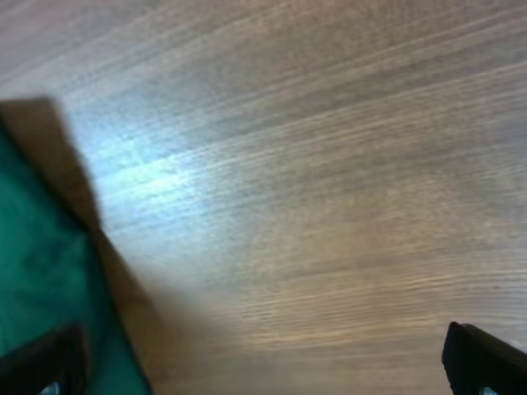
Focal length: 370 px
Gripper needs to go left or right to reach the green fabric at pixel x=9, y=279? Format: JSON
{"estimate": "left"}
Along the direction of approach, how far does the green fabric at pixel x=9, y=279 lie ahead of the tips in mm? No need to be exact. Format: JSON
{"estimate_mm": 160}
